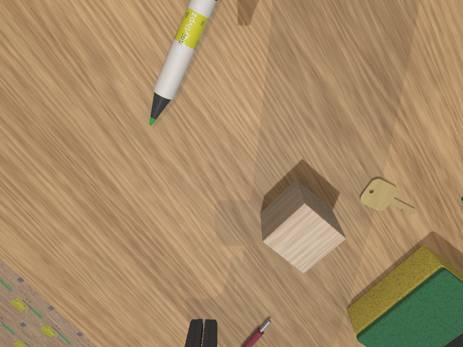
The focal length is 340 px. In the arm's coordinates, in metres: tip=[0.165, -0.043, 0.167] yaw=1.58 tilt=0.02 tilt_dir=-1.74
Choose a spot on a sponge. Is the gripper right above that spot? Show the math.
Sponge: pixel (411, 305)
Spot straight below the gripper: (230, 141)
Offset right in the image ≈ 0.166 m
Offset up in the image ≈ -0.139 m
Image right, in the arm's axes = (cos(yaw), sin(yaw)) = (cos(1.58), sin(1.58)) = (-0.009, 1.000)
Image up, in the arm's axes = (-sin(yaw), cos(yaw)) = (-1.000, -0.009)
Move = offset right × image right + offset up × image up = 0.166 × (-0.009, 1.000) + (-0.139) × (-1.000, -0.009) = (0.138, 0.167) m
Goal = tip + move = (0.165, -0.043) + (0.138, 0.167) = (0.303, 0.124) m
Length of the move = √(0.138² + 0.167²) = 0.217 m
Lined up (within 0.02 m)? 0.217 ≥ 0.02, so no
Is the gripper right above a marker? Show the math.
Marker: pixel (180, 53)
Spot straight below the gripper: (230, 141)
Offset right in the image ≈ -0.037 m
Offset up in the image ≈ 0.072 m
Image right, in the arm's axes = (cos(yaw), sin(yaw)) = (cos(1.58), sin(1.58)) = (-0.009, 1.000)
Image up, in the arm's axes = (-sin(yaw), cos(yaw)) = (-1.000, -0.009)
Move = offset right × image right + offset up × image up = -0.037 × (-0.009, 1.000) + 0.072 × (-1.000, -0.009) = (-0.072, -0.038) m
Goal = tip + move = (0.165, -0.043) + (-0.072, -0.038) = (0.093, -0.081) m
Length of the move = √((-0.072)² + (-0.038)²) = 0.081 m
Lined up (within 0.02 m)? 0.081 ≥ 0.02, so no
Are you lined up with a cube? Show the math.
Cube: pixel (300, 227)
Spot straight below the gripper: (230, 141)
Offset right in the image ≈ 0.058 m
Offset up in the image ≈ -0.057 m
Image right, in the arm's axes = (cos(yaw), sin(yaw)) = (cos(1.58), sin(1.58)) = (-0.009, 1.000)
Image up, in the arm's axes = (-sin(yaw), cos(yaw)) = (-1.000, -0.009)
Move = offset right × image right + offset up × image up = 0.058 × (-0.009, 1.000) + (-0.057) × (-1.000, -0.009) = (0.056, 0.059) m
Goal = tip + move = (0.165, -0.043) + (0.056, 0.059) = (0.221, 0.016) m
Length of the move = √(0.056² + 0.059²) = 0.081 m
Lined up (within 0.02 m)? 0.081 ≥ 0.02, so no
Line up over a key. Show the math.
Key: pixel (383, 196)
Spot straight below the gripper: (230, 141)
Offset right in the image ≈ 0.139 m
Offset up in the image ≈ -0.048 m
Image right, in the arm's axes = (cos(yaw), sin(yaw)) = (cos(1.58), sin(1.58)) = (-0.009, 1.000)
Image up, in the arm's axes = (-sin(yaw), cos(yaw)) = (-1.000, -0.009)
Move = offset right × image right + offset up × image up = 0.139 × (-0.009, 1.000) + (-0.048) × (-1.000, -0.009) = (0.047, 0.139) m
Goal = tip + move = (0.165, -0.043) + (0.047, 0.139) = (0.212, 0.096) m
Length of the move = √(0.047² + 0.139²) = 0.147 m
Lined up to begin with (within 0.02 m)? 0.147 ≥ 0.02, so no
